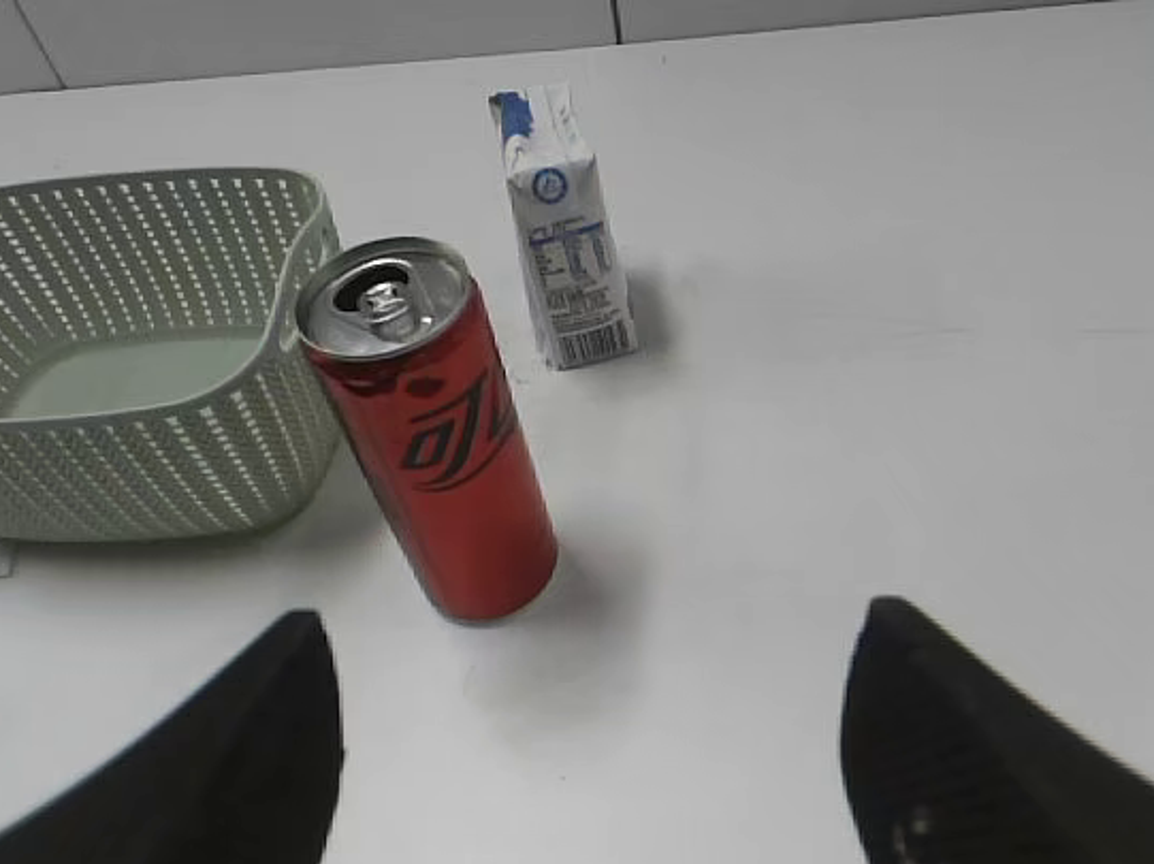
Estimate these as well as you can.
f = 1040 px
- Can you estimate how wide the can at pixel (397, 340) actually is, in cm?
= 5.2
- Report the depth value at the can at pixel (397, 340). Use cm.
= 29.8
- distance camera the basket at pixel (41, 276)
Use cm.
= 51.3
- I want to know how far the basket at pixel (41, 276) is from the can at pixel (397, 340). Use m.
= 0.309
